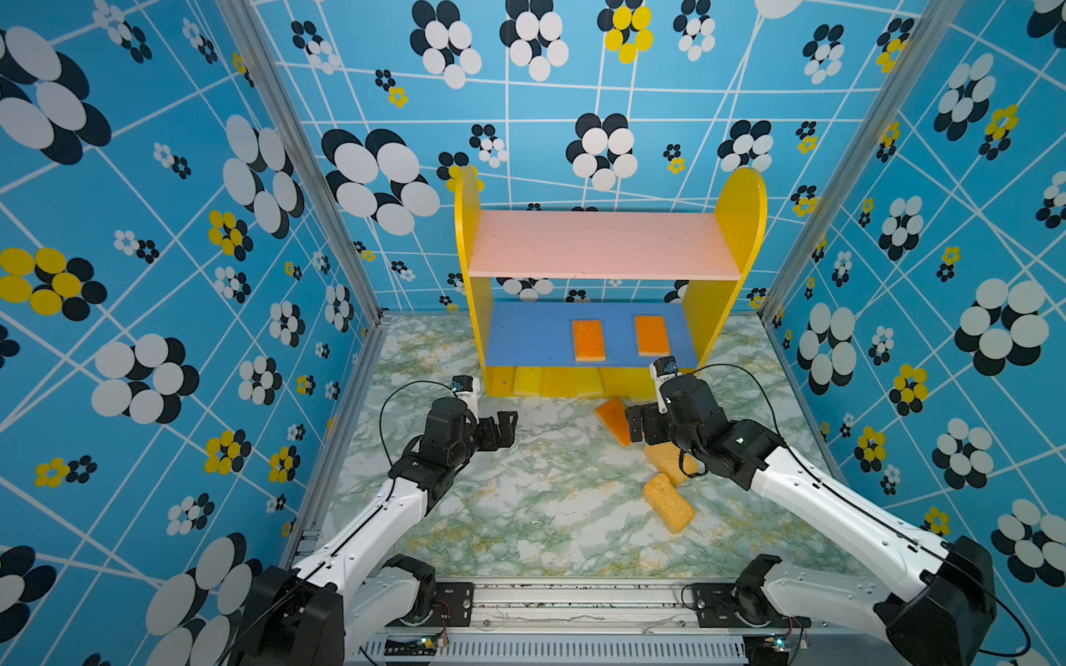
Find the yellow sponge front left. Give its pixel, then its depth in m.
(528, 381), 1.054 m
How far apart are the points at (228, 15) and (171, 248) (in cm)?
42.7
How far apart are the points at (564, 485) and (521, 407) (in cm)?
22.6
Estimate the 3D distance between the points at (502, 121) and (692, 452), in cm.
75.4
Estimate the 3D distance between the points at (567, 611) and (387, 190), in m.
0.978
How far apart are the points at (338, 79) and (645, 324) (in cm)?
82.2
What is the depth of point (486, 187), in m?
0.974
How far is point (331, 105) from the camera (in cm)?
82.6
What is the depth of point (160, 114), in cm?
57.5
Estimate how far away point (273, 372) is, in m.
0.828
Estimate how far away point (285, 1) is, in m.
0.704
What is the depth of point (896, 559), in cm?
41.6
